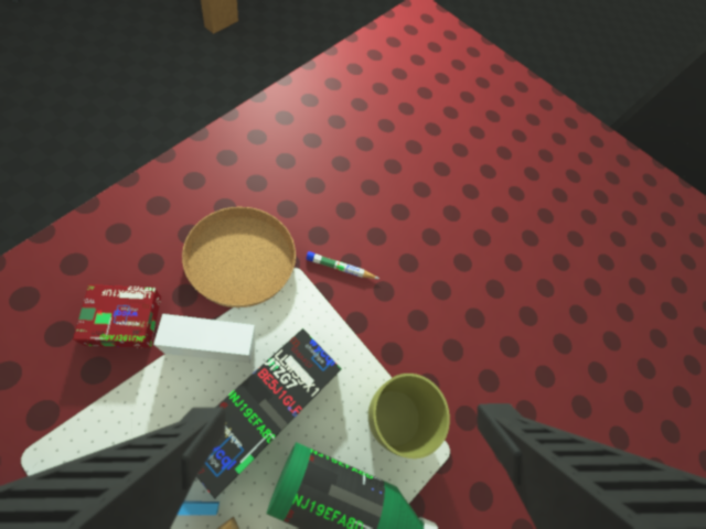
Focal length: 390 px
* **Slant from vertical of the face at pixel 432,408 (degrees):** 8
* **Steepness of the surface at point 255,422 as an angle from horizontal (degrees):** 0
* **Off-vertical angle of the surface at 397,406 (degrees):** 90
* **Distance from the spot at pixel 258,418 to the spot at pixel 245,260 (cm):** 18
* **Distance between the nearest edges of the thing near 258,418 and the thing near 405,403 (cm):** 4
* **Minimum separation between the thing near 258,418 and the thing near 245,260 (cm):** 5
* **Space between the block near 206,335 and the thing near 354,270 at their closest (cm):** 11
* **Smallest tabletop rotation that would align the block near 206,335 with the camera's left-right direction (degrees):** 4
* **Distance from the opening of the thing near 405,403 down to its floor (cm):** 6
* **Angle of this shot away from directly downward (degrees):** 27
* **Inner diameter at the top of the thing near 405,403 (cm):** 7
